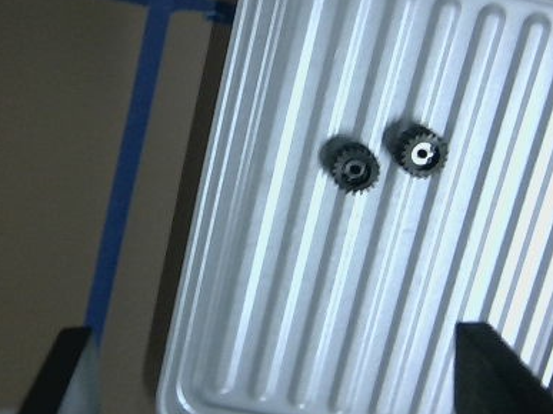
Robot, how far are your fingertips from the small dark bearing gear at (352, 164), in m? ~0.142 m
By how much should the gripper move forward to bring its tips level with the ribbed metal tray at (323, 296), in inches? ~5.8 in
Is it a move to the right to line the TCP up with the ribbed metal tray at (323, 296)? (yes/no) yes
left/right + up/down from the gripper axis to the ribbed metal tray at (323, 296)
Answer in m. 0.034 m to the right; 0.046 m down
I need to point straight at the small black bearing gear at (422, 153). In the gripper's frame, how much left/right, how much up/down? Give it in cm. 7.6 cm to the right; 2.4 cm up
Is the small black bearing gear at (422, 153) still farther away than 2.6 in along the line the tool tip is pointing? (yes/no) yes
